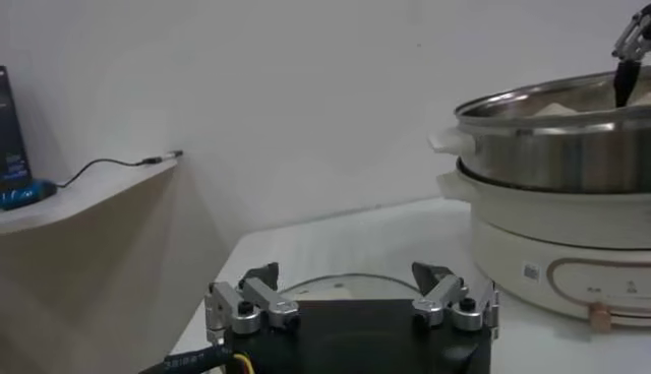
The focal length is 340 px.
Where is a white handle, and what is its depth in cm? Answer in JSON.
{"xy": [451, 141], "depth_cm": 38.6}
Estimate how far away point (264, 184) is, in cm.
74.5
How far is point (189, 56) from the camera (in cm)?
66.7
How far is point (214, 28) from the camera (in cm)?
65.2
